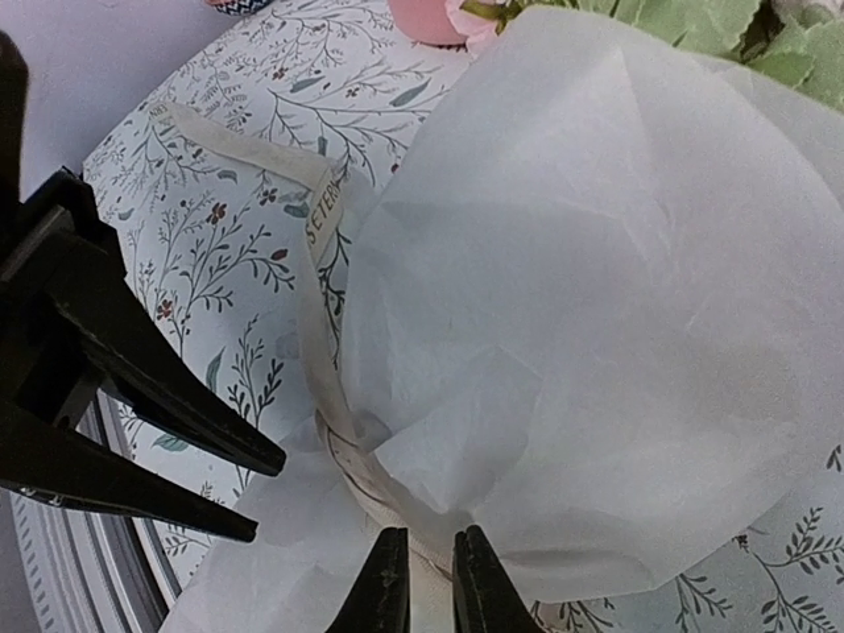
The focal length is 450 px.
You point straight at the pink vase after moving 0.3 cm left and 16.1 cm up.
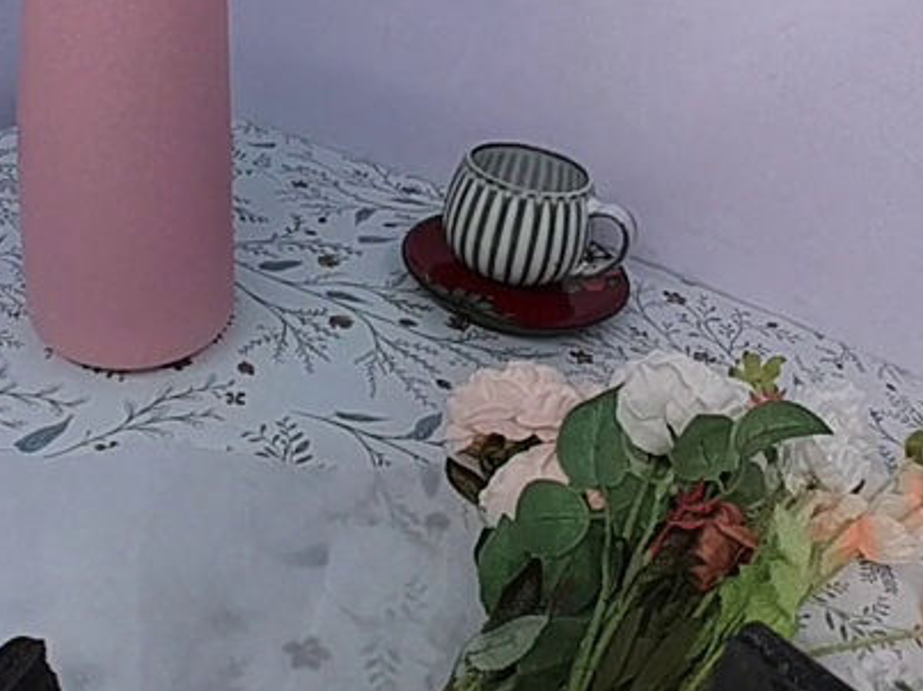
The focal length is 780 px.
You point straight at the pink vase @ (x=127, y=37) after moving 10.9 cm left and 5.1 cm up.
